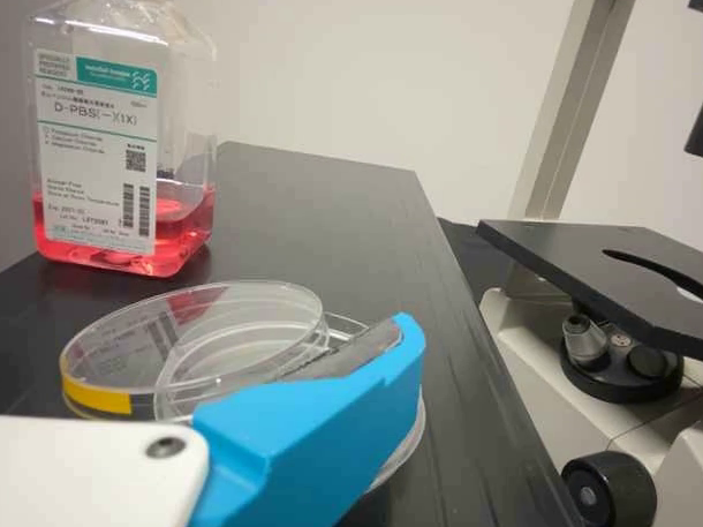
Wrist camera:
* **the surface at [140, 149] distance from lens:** 244 mm
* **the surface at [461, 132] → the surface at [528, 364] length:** 761 mm
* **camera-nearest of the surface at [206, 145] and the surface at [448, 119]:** the surface at [206, 145]
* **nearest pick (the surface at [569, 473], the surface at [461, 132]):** the surface at [569, 473]
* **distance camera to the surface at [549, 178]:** 446 mm
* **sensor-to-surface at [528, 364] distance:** 390 mm
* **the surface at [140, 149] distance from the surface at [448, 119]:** 890 mm
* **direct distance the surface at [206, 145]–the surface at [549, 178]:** 301 mm
